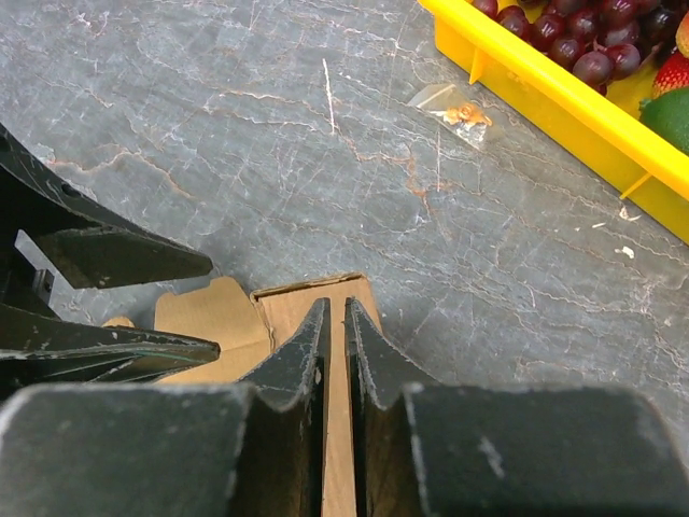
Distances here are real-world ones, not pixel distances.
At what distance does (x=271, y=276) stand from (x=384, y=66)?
0.181m

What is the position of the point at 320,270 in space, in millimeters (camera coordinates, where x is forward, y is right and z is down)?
(286, -15, 8)

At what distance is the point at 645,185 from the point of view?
237 millimetres

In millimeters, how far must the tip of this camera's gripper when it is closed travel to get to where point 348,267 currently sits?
135

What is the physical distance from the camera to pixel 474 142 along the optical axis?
282 mm

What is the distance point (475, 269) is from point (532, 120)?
0.110 metres

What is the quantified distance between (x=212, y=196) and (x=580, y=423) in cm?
31.1

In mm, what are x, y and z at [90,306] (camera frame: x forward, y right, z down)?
(306, -185, 35)

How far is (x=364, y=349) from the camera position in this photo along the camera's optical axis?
0.323 feet

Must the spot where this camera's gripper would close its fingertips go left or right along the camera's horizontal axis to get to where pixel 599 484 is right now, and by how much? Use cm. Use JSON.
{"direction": "right", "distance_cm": 2.0}

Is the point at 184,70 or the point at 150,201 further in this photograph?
the point at 184,70

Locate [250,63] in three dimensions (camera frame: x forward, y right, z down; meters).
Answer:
(0.341, -0.075, -0.160)

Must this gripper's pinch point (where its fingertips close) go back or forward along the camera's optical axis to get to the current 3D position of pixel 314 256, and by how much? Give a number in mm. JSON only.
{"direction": "forward", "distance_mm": 140}

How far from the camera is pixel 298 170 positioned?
308 millimetres

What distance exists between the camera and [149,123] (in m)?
0.342

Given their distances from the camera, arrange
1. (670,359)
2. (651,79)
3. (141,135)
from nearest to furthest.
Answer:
(670,359)
(651,79)
(141,135)

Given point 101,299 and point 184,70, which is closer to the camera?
point 101,299

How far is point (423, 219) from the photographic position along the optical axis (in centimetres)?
28.4

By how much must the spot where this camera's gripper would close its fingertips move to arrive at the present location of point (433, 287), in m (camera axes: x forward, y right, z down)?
(0.122, 0.061, 0.000)

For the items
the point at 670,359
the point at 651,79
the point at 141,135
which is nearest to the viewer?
the point at 670,359

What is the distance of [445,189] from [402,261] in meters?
0.058

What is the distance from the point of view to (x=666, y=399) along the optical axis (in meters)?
0.234

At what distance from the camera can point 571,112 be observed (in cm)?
23.0

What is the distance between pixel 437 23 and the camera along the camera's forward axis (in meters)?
0.289

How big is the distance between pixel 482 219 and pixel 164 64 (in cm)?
29.3

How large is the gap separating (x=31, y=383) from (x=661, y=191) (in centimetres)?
32.5

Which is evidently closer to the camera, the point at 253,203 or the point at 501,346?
the point at 501,346
